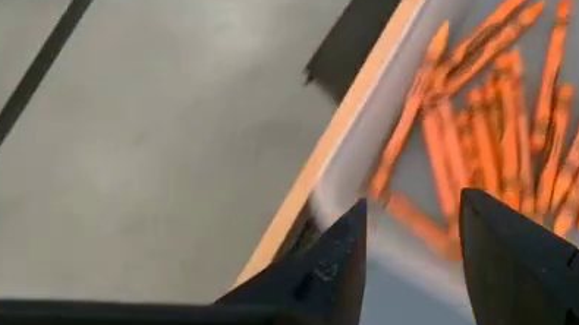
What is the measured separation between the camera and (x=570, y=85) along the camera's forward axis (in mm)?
231

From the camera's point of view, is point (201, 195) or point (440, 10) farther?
point (201, 195)

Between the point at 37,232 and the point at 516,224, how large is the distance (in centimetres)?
150.4

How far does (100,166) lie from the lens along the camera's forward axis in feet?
4.476

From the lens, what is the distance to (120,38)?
141.8cm

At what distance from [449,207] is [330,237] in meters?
0.178

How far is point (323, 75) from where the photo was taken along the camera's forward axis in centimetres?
65.3

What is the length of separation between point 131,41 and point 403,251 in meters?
1.319

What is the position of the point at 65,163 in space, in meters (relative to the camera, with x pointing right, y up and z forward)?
(-0.608, 0.001, 1.405)

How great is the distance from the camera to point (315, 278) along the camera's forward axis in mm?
66

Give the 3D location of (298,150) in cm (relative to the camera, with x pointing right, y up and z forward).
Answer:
(2.6, 3.1, 117.6)

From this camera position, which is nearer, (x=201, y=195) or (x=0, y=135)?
(x=201, y=195)

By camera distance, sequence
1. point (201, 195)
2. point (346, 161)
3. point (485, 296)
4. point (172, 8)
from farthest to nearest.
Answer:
point (172, 8) > point (201, 195) > point (346, 161) > point (485, 296)

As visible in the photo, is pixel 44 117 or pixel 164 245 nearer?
pixel 164 245

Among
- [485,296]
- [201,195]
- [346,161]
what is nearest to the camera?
[485,296]

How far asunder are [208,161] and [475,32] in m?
1.051

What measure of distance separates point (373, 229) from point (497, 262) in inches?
7.21

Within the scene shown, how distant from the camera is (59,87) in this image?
57.53 inches

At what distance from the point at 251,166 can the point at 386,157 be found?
97.0 centimetres

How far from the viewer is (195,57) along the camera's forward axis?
1.321 metres

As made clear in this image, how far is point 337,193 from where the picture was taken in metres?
0.223

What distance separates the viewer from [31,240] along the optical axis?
4.585 ft

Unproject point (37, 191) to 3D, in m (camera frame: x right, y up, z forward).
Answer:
(-0.684, -0.075, 1.421)
